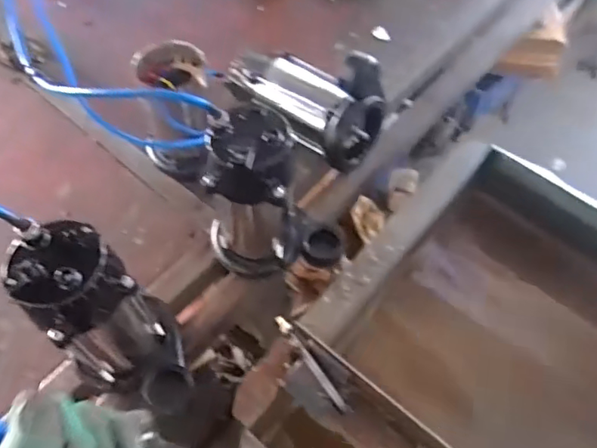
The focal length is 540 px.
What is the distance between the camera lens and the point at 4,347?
0.668m

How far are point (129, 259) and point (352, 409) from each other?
34.8 centimetres

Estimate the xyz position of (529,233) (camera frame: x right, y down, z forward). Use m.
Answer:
(0.390, 0.015, 0.906)

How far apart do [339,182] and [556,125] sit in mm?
1566

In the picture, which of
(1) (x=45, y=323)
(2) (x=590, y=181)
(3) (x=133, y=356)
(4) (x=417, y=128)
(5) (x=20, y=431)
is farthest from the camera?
(2) (x=590, y=181)

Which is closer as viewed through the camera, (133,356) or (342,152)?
(133,356)

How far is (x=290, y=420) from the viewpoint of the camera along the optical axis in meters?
0.770

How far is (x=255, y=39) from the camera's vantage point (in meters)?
0.953

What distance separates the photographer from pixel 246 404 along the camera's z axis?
0.619 m

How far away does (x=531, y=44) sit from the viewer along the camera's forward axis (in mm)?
1546

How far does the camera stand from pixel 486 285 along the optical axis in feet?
2.652

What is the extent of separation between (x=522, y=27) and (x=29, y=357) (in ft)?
3.232

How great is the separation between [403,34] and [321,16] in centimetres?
15.8

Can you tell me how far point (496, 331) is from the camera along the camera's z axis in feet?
2.561

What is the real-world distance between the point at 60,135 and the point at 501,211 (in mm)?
720

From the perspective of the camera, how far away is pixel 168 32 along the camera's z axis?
3.131 feet

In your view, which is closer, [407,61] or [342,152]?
[342,152]

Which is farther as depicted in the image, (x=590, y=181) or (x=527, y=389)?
(x=590, y=181)

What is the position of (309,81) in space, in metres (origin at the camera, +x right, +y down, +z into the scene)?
(0.016, -0.210, 0.789)

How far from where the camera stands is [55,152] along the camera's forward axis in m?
0.821

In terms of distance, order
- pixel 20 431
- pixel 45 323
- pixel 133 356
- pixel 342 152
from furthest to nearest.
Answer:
1. pixel 342 152
2. pixel 133 356
3. pixel 45 323
4. pixel 20 431

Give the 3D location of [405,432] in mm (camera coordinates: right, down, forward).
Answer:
(118, 229, 598)

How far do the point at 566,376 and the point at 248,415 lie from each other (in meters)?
0.439
